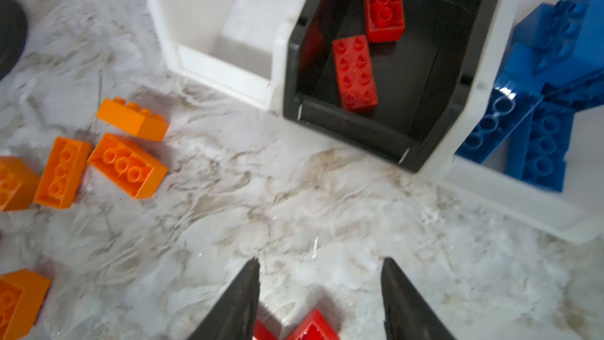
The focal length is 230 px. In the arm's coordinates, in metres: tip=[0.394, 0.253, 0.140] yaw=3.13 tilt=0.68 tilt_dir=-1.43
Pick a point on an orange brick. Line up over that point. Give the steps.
Orange brick: at (127, 165)
Going straight down, the gripper lands at: (334, 226)
Gap right in the picture ≈ -0.193 m
Gap up in the picture ≈ 0.054 m
Picture right, in the arm's axes = (cos(yaw), sin(yaw)) = (cos(3.13), sin(3.13)) = (-1.000, 0.012)
Picture up, in the arm's axes = (-sin(yaw), cos(yaw)) = (-0.012, -1.000)
Move = gap right * picture right + gap up * picture up = -0.193 * (-1.000, 0.012) + 0.054 * (-0.012, -1.000) = (0.192, -0.056) m
Target = tip + move = (0.394, 0.253) + (0.192, -0.056) = (0.586, 0.197) m
Length of the move = sqrt(0.192^2 + (-0.056)^2) = 0.200 m
Lined up to begin with (within 0.02 m)? 0.200 >= 0.02, so no
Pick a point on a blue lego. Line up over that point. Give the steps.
Blue lego: at (540, 137)
Going straight down, the gripper lands at: (334, 226)
Gap right in the picture ≈ 0.167 m
Gap up in the picture ≈ 0.068 m
Picture right, in the arm's axes = (cos(yaw), sin(yaw)) = (cos(3.13), sin(3.13)) = (-1.000, 0.012)
Picture up, in the arm's axes = (-sin(yaw), cos(yaw)) = (-0.012, -1.000)
Move = gap right * picture right + gap up * picture up = 0.167 * (-1.000, 0.012) + 0.068 * (-0.012, -1.000) = (-0.168, -0.066) m
Target = tip + move = (0.394, 0.253) + (-0.168, -0.066) = (0.226, 0.187) m
Length of the move = sqrt((-0.168)^2 + (-0.066)^2) = 0.180 m
Lined up to begin with (within 0.02 m)? 0.180 >= 0.02, so no
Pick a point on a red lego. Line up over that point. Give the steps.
Red lego: at (356, 83)
Going straight down, the gripper lands at: (334, 226)
Gap right in the picture ≈ 0.024 m
Gap up in the picture ≈ 0.117 m
Picture right, in the arm's axes = (cos(yaw), sin(yaw)) = (cos(3.13), sin(3.13)) = (-1.000, 0.012)
Picture up, in the arm's axes = (-sin(yaw), cos(yaw)) = (-0.012, -1.000)
Move = gap right * picture right + gap up * picture up = 0.024 * (-1.000, 0.012) + 0.117 * (-0.012, -1.000) = (-0.025, -0.117) m
Target = tip + move = (0.394, 0.253) + (-0.025, -0.117) = (0.369, 0.136) m
Length of the move = sqrt((-0.025)^2 + (-0.117)^2) = 0.120 m
Lined up to begin with (within 0.02 m)? 0.120 >= 0.02, so no
